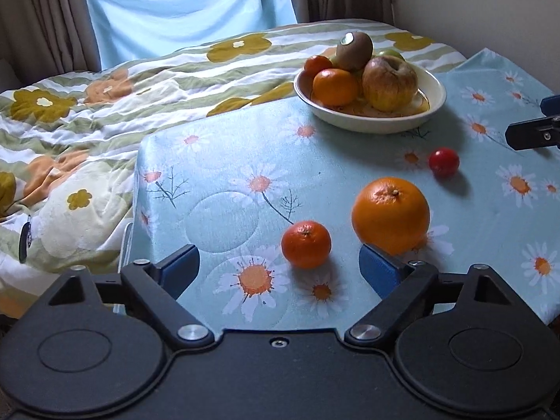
> To bring the camera into contact with one of the small mandarin at (305, 245) or the kiwi, which needs less travel?
the small mandarin
> Which way would a fan aimed from the red tomato at (444, 162) at the kiwi push the air, right or left as seen by the camera?
left
> If the robot visits the small mandarin at (305, 245) first and then the apple, which way does it travel between them, right or left?
right
> Judging sizes from this photo as if everything were the same distance away, would you underestimate or overestimate the size of the small mandarin at (305, 245) relative to the kiwi?
overestimate
> If a person looks straight into the lens, is the kiwi on their right side relative to the red tomato at (444, 162)?
yes
> Is it false or true that the small mandarin at (305, 245) lies on the side of the apple opposite the left?
false
